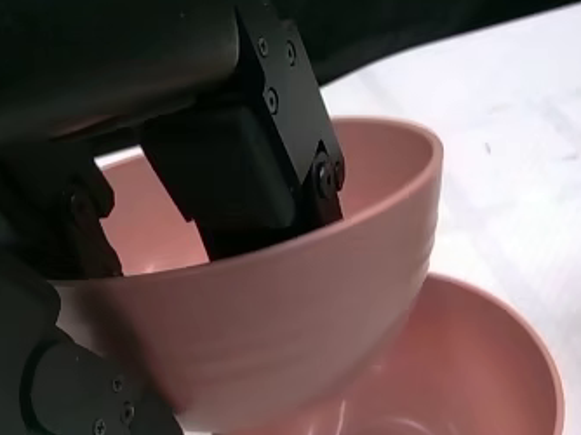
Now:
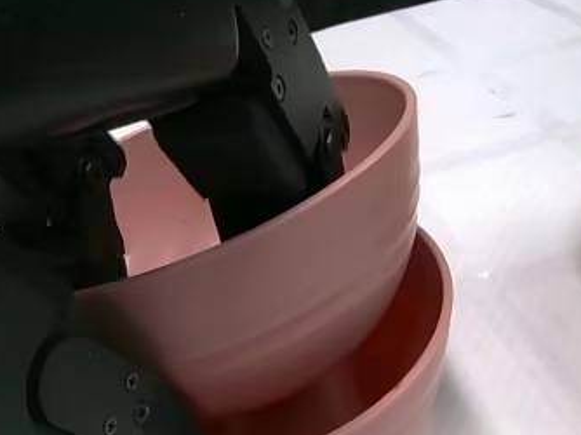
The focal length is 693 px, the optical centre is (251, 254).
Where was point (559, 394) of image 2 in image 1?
out of view
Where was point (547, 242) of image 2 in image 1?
out of view
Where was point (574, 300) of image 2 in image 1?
out of view
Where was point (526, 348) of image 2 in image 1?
out of view
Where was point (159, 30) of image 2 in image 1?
on the gripper
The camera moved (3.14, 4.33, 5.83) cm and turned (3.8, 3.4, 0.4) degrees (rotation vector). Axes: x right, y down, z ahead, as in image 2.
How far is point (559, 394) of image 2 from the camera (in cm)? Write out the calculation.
Match in image 1: out of view, so can't triangulate
Estimated depth ≈ 22.0 cm
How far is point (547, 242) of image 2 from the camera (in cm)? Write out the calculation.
Match in image 1: out of view, so can't triangulate
Estimated depth ≈ 28.1 cm
